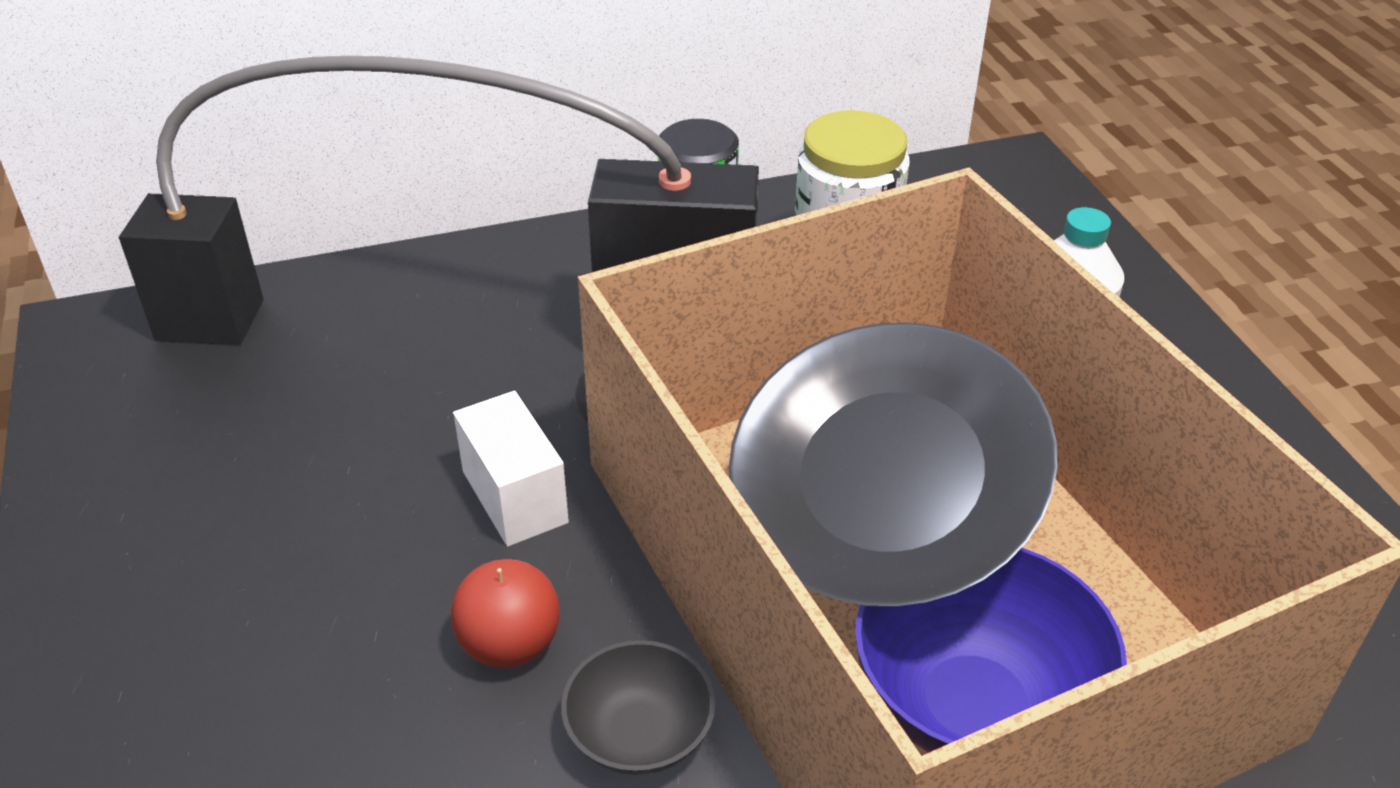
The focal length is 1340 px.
distance camera the plate @ column 895, row 462
Report lengths in centimetres. A rough figure will do. Just the number. 84
What is the depth value of the point at column 967, row 724 in centimetres? A rough figure will do. Just the number. 80
In this picture, how far from the camera is the block @ column 512, row 467 in centimetres? A rough figure will do. Just the number. 88
What's the length of the vector from the plate @ column 895, row 462 to the bowl @ column 987, row 649 in centimetres? A rough figure will do. Just the number. 13
Tell me the distance from the viewpoint to the point at column 946, row 375. Report lengths in centimetres. A rough figure will do. Just the number. 86
